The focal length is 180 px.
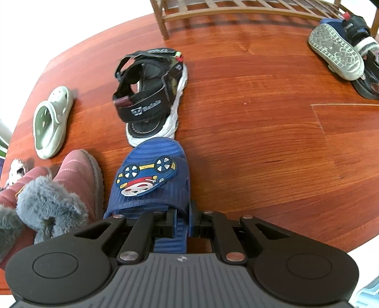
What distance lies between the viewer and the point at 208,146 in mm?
227

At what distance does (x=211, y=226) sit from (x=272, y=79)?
0.872 feet

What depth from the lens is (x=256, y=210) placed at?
18.6 centimetres

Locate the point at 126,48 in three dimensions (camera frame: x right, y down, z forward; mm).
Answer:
(-156, -266, 374)

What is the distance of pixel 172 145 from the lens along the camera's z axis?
169 millimetres

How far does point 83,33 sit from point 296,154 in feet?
2.412

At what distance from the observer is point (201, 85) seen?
274 millimetres

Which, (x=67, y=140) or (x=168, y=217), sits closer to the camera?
(x=168, y=217)

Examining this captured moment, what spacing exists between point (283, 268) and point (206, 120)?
216mm

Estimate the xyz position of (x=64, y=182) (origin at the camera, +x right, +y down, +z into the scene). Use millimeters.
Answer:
(-145, 33, 171)

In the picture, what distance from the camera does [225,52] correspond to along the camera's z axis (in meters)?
0.301

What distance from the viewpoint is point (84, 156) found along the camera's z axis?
0.723ft

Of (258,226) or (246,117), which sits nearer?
(258,226)

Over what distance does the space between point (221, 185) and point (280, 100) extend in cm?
15.8

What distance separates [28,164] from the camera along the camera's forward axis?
28.3 centimetres

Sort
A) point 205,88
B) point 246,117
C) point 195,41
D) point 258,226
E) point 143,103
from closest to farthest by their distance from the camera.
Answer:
point 258,226
point 143,103
point 246,117
point 205,88
point 195,41

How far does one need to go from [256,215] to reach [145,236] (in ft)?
0.505

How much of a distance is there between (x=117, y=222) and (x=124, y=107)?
0.133 m

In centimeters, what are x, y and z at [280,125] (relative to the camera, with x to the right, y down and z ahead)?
(12.5, -3.9, 22.2)

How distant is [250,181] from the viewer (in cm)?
20.1

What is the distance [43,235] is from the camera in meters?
0.114

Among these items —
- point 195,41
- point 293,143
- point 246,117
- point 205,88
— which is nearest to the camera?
point 293,143

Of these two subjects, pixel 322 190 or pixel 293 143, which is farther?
pixel 293 143
